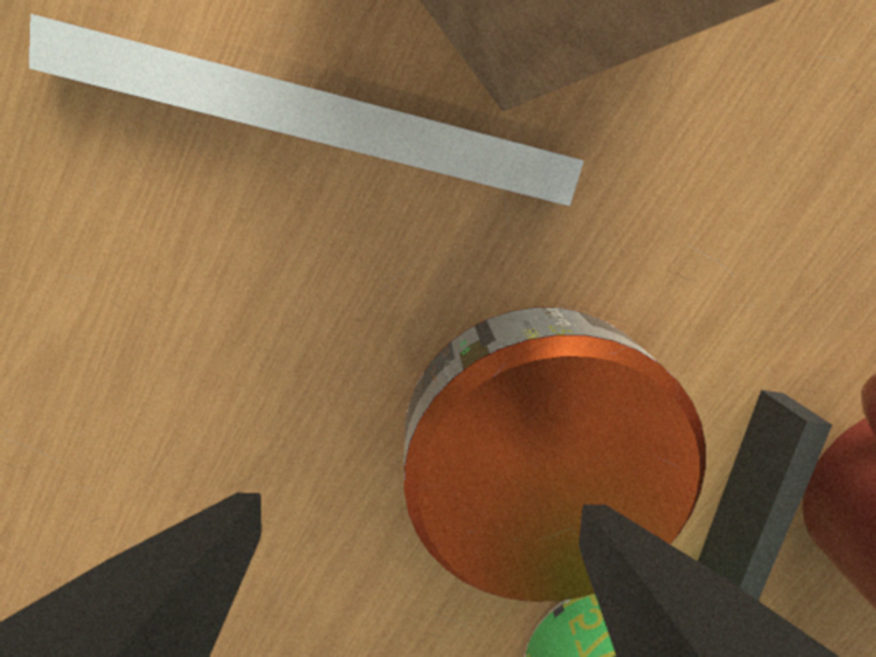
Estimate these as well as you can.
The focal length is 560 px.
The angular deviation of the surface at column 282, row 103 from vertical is 90°.
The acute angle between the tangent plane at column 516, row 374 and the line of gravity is 89°.
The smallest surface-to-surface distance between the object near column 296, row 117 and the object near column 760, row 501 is 3.7in.
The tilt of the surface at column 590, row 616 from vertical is 0°.
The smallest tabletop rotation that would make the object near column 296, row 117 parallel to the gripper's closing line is 11°.
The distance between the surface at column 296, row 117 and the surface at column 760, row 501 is 7.1in.
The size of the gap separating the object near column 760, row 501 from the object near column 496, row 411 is 1.2in.
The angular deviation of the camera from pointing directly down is 18°.
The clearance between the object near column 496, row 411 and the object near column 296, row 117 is 1.2in.
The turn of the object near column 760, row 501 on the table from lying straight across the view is 80°.
